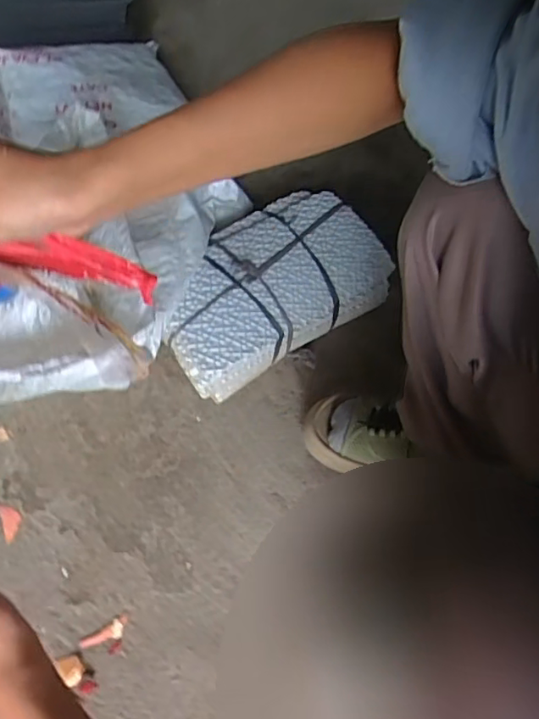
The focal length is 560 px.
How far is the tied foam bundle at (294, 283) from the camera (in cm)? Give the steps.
Edges: (169, 346), (367, 224)
Real size ≈ 30.6 cm
Size in pixels = √((367 - 169)² + (346 - 224)²) = 233 px
Distance = focal length × real size / size in pixels = 560 × 30.6 / 233 = 73.5 cm
